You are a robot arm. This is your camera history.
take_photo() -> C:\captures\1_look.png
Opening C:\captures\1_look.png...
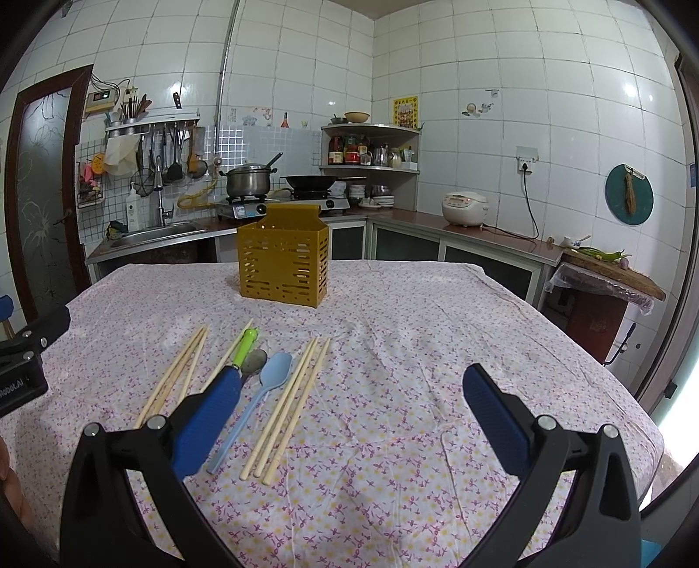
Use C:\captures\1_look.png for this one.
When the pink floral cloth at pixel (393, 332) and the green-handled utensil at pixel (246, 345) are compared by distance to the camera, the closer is the green-handled utensil.
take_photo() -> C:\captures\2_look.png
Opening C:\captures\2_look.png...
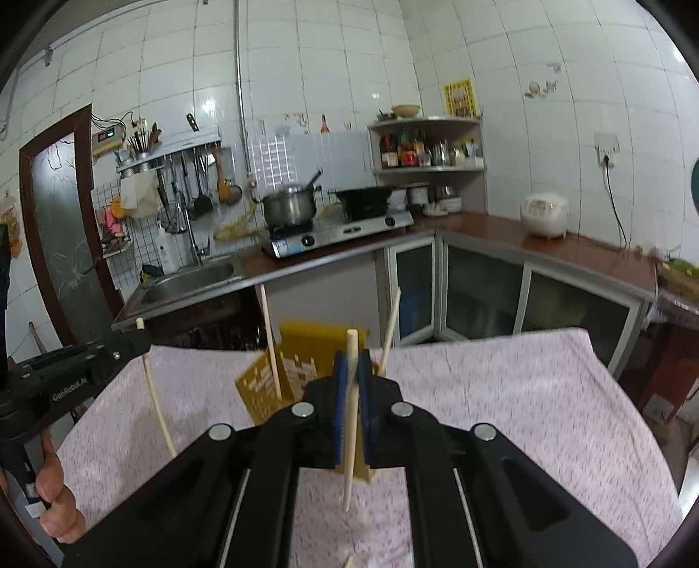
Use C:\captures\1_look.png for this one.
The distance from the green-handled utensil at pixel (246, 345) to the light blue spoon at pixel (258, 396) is 8.8cm.
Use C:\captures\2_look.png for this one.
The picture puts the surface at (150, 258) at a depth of 117.8cm.
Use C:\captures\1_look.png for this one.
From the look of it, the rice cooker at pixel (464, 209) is 134.0cm from the camera.
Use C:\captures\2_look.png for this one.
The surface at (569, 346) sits 38.7cm from the camera.
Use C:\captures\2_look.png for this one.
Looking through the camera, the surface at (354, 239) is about 119.9cm away.
